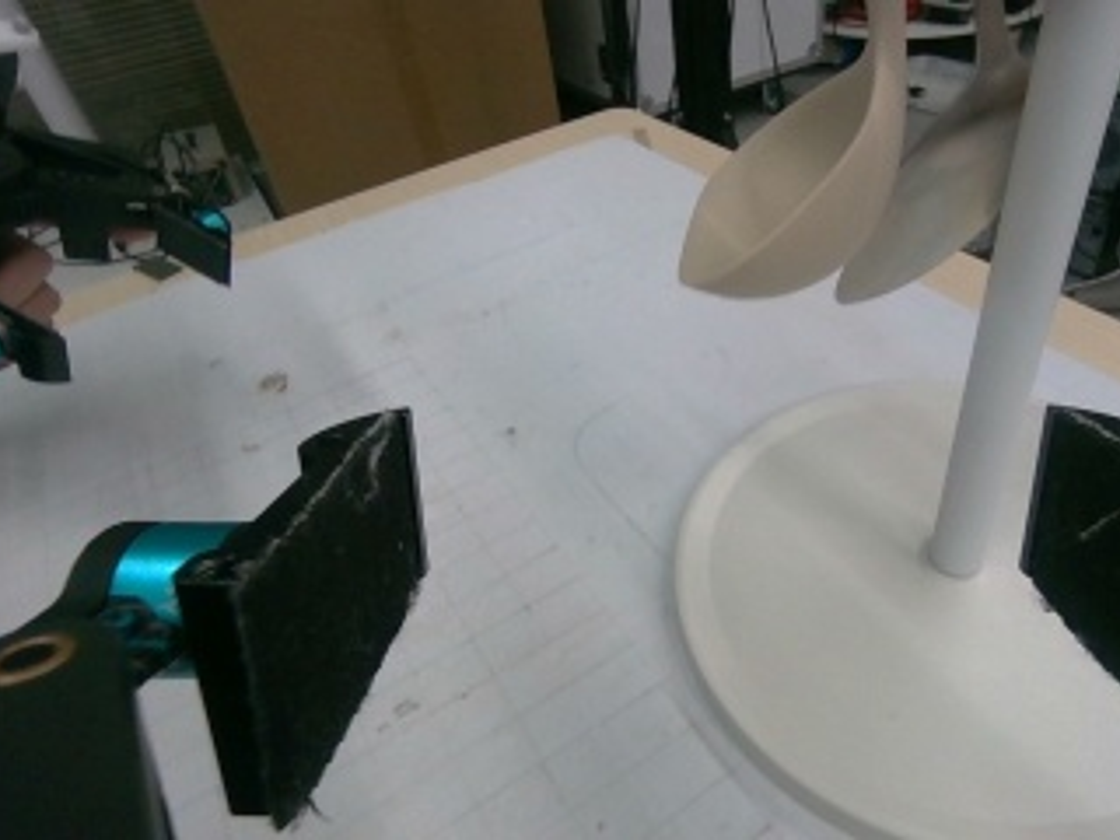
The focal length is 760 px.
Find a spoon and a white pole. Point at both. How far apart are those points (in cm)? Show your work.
Spoon: at (957, 166), depth ≈ 22.3 cm
White pole: at (1055, 120), depth ≈ 17.6 cm
Offset across the image ≈ 0.6 cm
Depth offset = 22.3 − 17.6 = 4.7 cm
Total distance = √(offset across the image² + depth offset²) = √(0.6² + 4.7²) = 4.7 cm
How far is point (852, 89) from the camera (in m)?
0.22
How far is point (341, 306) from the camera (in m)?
0.49
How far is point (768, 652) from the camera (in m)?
0.26
